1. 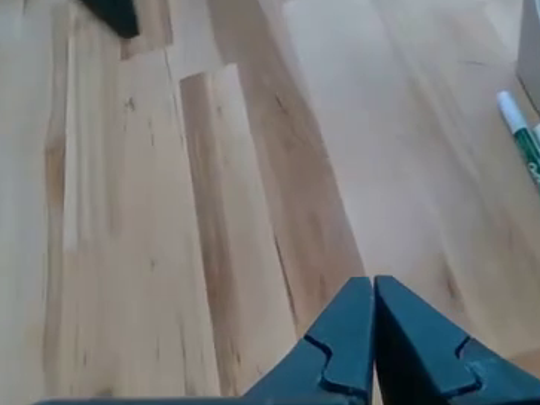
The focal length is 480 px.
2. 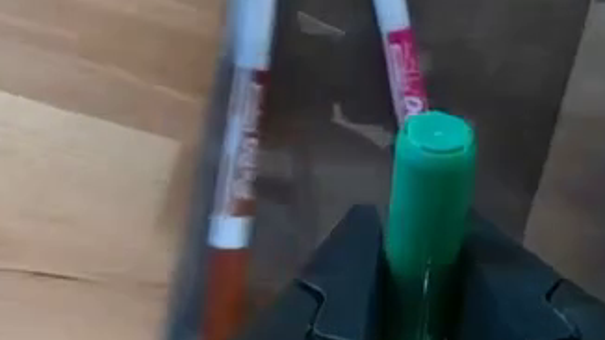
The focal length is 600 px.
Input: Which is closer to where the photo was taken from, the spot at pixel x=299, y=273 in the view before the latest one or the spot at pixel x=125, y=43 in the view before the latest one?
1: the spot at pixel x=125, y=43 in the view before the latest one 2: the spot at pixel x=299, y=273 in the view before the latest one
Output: 2
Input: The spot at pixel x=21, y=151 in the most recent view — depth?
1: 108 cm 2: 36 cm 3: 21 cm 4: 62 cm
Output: 3
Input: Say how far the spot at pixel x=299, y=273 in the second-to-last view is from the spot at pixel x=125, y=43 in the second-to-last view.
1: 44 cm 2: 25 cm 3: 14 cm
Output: 2
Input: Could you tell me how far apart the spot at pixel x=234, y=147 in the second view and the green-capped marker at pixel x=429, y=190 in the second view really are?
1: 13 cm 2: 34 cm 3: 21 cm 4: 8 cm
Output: 1
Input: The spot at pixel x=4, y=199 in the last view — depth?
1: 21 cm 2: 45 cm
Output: 1
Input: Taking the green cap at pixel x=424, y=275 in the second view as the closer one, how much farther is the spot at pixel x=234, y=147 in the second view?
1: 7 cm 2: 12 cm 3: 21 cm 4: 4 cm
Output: 2
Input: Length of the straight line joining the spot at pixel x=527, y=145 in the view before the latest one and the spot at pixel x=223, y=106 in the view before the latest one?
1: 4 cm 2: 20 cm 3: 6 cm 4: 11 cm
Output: 2
